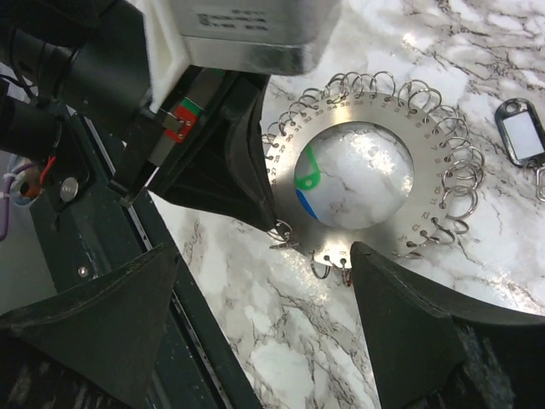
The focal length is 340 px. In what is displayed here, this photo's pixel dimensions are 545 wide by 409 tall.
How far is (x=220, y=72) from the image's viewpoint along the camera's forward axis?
0.422 ft

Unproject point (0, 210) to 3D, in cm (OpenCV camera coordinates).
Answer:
(-37.2, 0.6, 44.8)

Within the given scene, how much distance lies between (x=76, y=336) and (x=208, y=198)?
0.142m

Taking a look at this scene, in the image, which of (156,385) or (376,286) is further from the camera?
(156,385)

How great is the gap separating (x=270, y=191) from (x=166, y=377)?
0.208m

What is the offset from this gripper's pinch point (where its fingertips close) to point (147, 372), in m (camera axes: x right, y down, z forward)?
(-0.038, 0.038, -0.035)

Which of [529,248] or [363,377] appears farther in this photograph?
[363,377]

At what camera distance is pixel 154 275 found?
12.2cm

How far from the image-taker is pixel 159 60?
0.102 metres

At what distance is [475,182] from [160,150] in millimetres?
203

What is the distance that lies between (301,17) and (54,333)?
8.8 cm

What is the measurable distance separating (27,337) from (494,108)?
0.903 feet

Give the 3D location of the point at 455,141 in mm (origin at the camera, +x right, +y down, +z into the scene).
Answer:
(128, -46, 235)

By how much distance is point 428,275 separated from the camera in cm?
22.7

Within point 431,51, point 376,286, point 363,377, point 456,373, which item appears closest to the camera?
point 456,373

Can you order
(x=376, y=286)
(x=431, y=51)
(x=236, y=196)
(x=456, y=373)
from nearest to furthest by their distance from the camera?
(x=456, y=373) → (x=376, y=286) → (x=236, y=196) → (x=431, y=51)

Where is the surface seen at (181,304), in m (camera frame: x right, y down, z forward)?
(-0.087, 0.092, 0.312)

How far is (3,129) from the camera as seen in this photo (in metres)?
0.360

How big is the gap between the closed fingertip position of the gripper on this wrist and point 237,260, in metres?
0.147

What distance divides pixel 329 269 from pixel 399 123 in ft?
0.403

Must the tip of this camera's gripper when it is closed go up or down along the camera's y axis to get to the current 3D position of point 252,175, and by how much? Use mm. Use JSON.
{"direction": "up", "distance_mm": 37}

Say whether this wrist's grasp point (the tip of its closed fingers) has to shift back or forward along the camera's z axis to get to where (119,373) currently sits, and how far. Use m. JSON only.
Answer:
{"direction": "back", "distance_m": 0.055}

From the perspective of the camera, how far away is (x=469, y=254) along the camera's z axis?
0.220 meters

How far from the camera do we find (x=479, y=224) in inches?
8.68

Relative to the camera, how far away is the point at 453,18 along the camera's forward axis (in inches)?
9.88

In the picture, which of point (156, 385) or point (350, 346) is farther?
point (156, 385)

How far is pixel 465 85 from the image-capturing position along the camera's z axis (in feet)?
0.784
